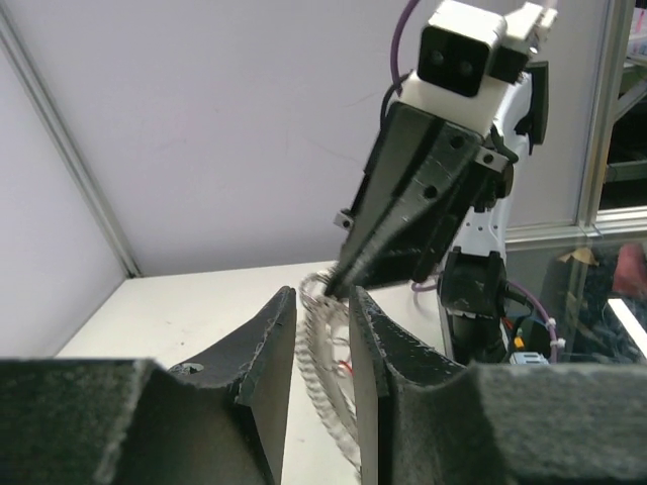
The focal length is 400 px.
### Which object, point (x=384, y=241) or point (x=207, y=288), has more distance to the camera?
Point (x=207, y=288).

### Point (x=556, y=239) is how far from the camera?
Approximately 73.7cm.

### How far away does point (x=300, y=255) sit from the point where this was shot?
89.2cm.

